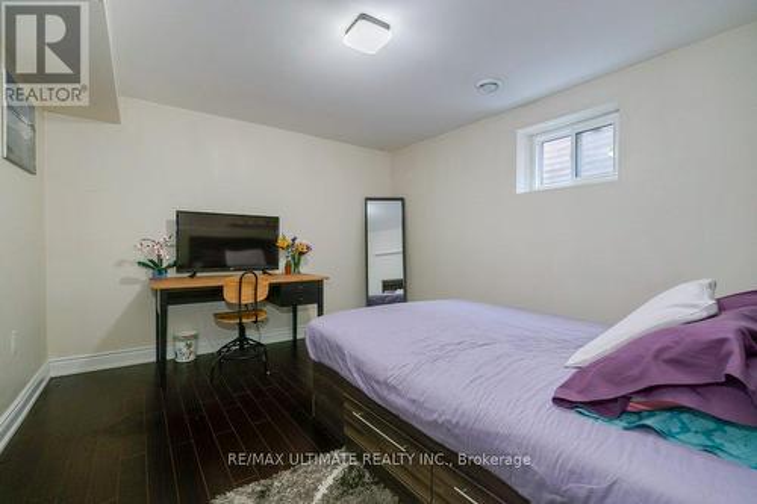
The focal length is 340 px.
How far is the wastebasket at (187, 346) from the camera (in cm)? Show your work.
Endpoints: (185, 331), (185, 362)
Actual size ≈ 28.9 cm
Size in the image = 362 - 331 = 31 px
Depth = focal length · actual size / size in the image = 340 · 28.9 / 31 = 317.0 cm
